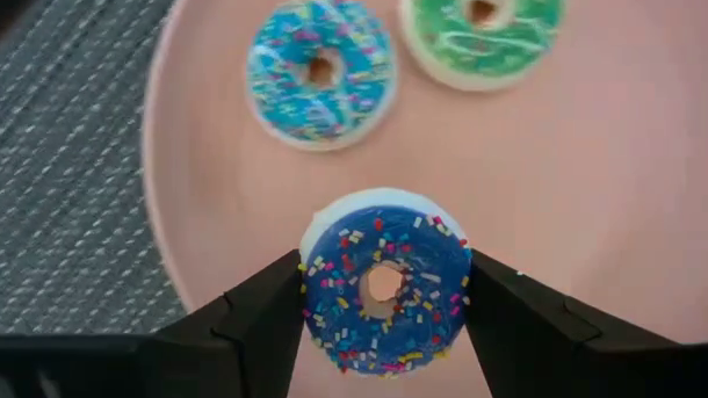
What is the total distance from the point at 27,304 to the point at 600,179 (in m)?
0.222

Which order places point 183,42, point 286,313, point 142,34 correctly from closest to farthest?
point 286,313, point 183,42, point 142,34

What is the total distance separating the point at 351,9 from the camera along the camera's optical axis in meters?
0.116

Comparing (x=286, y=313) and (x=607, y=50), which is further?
(x=607, y=50)

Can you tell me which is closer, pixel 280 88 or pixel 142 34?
pixel 280 88

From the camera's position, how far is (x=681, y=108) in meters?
0.124

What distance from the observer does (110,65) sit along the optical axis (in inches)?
5.49

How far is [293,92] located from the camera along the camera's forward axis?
0.117 meters

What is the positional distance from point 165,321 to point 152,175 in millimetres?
63

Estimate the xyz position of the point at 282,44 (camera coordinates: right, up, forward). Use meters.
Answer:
(-0.022, 0.048, 0.116)

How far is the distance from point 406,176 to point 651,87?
0.287 feet

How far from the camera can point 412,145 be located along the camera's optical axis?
133mm

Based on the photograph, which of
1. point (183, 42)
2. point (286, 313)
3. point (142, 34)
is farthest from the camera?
point (142, 34)

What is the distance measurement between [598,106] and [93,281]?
0.198m

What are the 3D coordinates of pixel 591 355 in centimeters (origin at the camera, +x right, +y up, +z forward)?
(3.5, -2.3, 5.5)

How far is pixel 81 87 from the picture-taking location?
0.460ft

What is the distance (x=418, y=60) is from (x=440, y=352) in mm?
88

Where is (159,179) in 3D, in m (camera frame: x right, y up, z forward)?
(-0.061, 0.006, 0.118)

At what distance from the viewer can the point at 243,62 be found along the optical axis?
0.410 feet

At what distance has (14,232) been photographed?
0.144m

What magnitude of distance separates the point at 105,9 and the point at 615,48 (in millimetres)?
183

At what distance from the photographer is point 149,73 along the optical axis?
13.9 centimetres

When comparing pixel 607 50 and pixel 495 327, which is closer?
pixel 495 327
